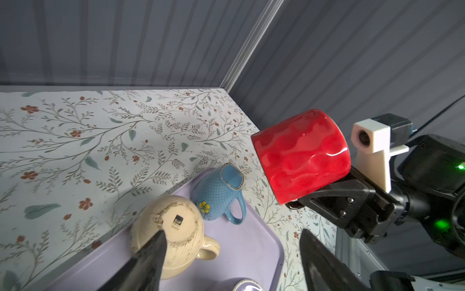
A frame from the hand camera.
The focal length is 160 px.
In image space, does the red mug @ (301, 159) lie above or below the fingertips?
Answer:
Above
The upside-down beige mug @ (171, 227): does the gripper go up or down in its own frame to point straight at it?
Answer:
Down
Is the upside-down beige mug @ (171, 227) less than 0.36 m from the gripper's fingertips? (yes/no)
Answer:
Yes
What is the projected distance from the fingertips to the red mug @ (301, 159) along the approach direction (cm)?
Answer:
7.8 cm
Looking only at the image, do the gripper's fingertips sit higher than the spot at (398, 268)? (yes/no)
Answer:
Yes
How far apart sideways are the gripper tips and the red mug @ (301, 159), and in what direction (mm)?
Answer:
Right: 71 mm
